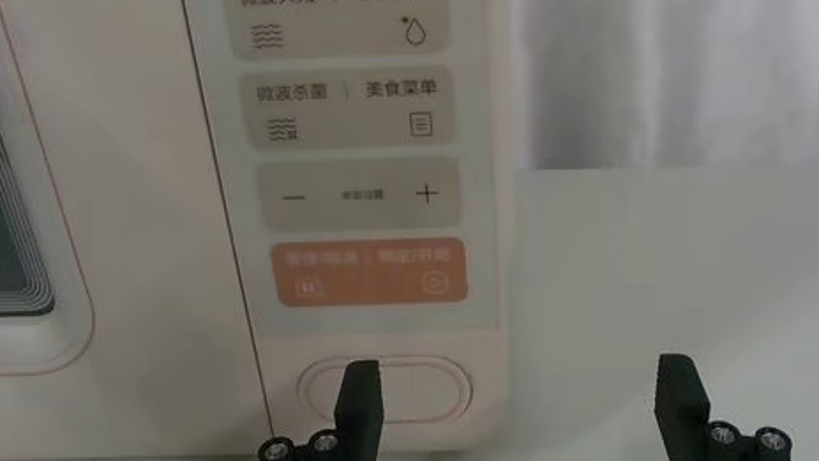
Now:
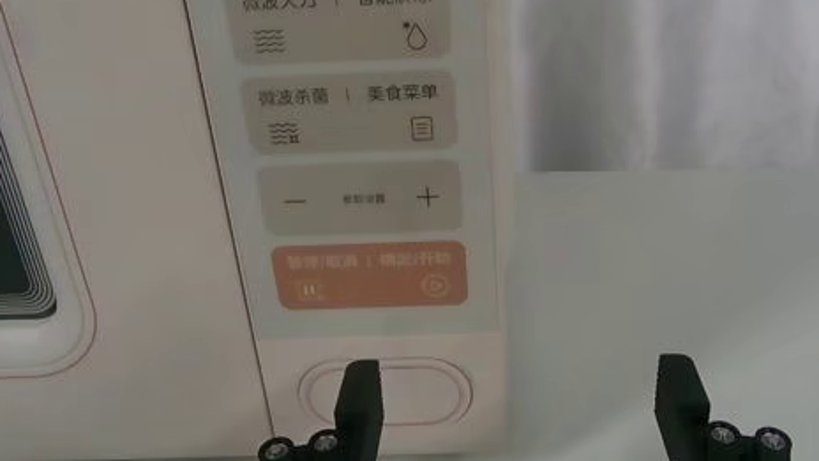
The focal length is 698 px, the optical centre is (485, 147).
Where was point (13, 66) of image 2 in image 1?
[10, 62]
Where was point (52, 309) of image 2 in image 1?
[49, 307]
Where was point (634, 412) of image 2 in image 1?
[634, 409]
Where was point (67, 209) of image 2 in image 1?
[66, 206]
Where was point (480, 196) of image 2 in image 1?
[480, 193]
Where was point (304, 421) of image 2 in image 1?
[304, 419]
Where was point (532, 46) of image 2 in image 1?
[532, 44]
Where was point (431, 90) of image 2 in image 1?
[430, 86]
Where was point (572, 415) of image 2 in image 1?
[573, 413]
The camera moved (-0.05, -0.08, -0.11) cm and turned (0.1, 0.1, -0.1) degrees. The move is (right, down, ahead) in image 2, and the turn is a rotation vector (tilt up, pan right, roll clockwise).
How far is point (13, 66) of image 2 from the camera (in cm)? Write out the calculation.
In image 1: (10, 62)
Lens distortion: small
Corrected for the turn = (10, 62) rotated by (-0.1, -0.1, 0.1) degrees = (8, 62)
Parallax in x = 8 − 13 = -5 px, too small to triangulate
Estimated depth ≈ 19.0 cm
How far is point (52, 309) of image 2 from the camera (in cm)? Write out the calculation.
In image 1: (49, 307)
Lens distortion: small
Corrected for the turn = (49, 307) rotated by (-0.1, -0.1, 0.1) degrees = (47, 308)
Parallax in x = 47 − 52 = -5 px, too small to triangulate
Estimated depth ≈ 22.5 cm
